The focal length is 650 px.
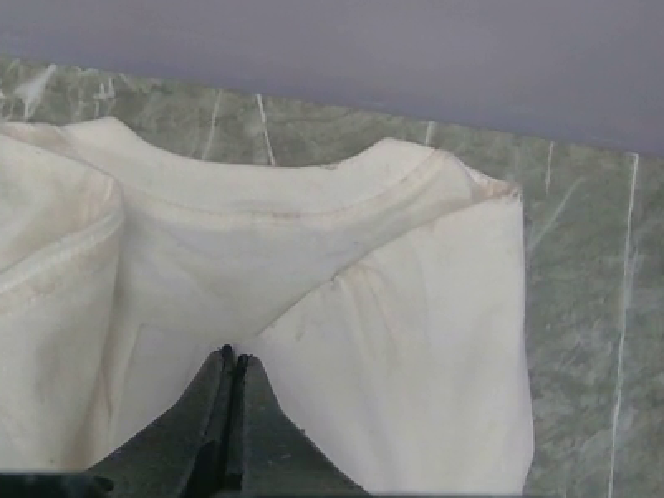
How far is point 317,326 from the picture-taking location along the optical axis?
264 mm

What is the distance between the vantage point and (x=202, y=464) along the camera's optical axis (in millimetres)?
81

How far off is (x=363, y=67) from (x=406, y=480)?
17.2 centimetres

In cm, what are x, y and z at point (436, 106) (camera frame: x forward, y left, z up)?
(32.0, -4.9, 6.7)

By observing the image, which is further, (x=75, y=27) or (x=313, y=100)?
(x=313, y=100)

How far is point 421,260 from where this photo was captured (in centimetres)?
28.9

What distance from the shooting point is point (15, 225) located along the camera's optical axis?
0.664 ft

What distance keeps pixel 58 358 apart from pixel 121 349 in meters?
0.047

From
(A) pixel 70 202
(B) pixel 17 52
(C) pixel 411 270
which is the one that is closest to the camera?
(A) pixel 70 202

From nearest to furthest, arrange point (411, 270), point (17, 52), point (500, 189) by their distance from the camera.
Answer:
point (17, 52)
point (411, 270)
point (500, 189)

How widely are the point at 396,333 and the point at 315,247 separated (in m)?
0.050

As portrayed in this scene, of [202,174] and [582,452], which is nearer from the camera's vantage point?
[202,174]

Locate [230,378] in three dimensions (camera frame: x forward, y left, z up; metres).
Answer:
(0.123, 0.020, -0.025)

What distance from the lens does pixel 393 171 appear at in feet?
0.990

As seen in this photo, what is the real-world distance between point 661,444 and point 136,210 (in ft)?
1.016

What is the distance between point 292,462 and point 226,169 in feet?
0.637

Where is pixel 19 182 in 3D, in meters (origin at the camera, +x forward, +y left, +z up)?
(0.201, 0.101, 0.022)

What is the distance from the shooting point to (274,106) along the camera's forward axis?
11.25 inches

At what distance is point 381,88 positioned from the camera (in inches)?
11.65

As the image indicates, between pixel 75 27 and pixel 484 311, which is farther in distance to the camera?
pixel 484 311

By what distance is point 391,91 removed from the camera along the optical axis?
0.301m

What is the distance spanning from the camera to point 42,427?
0.178m

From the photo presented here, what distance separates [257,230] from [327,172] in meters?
0.045
